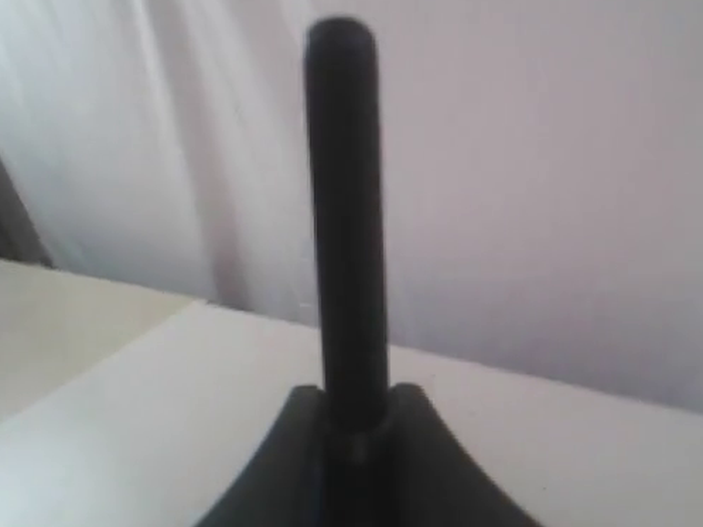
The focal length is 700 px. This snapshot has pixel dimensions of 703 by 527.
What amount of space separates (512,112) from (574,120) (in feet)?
0.244

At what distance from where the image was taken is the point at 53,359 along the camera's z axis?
127.0cm

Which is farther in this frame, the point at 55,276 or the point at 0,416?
the point at 55,276

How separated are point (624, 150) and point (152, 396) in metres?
0.714

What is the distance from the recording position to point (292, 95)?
102.8 cm

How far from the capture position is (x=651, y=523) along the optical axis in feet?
1.847

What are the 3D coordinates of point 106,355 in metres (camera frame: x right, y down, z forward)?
(-0.423, 0.159, 1.208)

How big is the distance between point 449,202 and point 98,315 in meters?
0.842

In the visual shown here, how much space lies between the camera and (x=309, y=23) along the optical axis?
0.938 meters

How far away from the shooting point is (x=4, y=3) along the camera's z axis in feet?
5.354

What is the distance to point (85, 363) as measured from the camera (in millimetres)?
1204

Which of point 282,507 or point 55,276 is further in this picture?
point 55,276

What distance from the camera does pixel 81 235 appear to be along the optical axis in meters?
1.966

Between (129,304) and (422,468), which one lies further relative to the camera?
(129,304)

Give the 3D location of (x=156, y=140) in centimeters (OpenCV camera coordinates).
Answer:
(-39.3, -24.8, 140.0)

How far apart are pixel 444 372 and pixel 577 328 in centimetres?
16.6

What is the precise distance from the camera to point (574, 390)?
739mm
